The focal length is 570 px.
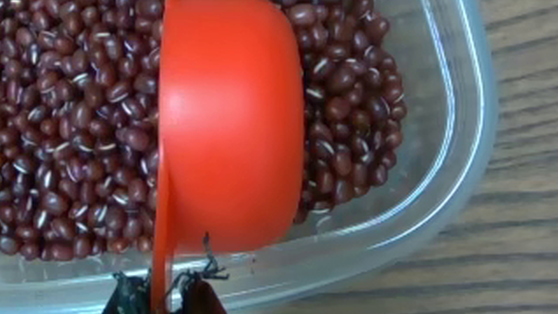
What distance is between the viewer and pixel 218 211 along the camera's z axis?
4.24 inches

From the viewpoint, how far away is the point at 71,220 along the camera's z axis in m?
0.161

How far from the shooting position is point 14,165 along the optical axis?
16.1 centimetres

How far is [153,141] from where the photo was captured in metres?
0.160

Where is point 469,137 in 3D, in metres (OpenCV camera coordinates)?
(0.041, -0.005, 0.133)

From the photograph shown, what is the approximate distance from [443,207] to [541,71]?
9.9cm

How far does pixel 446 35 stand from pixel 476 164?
0.100ft

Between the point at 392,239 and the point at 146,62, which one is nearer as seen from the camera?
the point at 392,239

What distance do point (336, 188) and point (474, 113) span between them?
42 millimetres

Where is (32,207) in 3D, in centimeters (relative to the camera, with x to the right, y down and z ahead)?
(-7.3, 1.5, 16.1)

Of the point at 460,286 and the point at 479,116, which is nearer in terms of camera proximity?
the point at 479,116

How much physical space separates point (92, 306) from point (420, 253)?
115 millimetres

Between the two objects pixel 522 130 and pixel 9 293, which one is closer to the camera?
pixel 9 293

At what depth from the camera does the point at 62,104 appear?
16.2 cm

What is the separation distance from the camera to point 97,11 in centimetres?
16.4

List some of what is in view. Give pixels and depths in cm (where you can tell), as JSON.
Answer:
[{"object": "red scoop", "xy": [230, 118]}, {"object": "dark red beans", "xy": [62, 121], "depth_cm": 16.1}]

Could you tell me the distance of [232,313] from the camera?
0.664ft

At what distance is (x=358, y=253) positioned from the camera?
13.2 centimetres
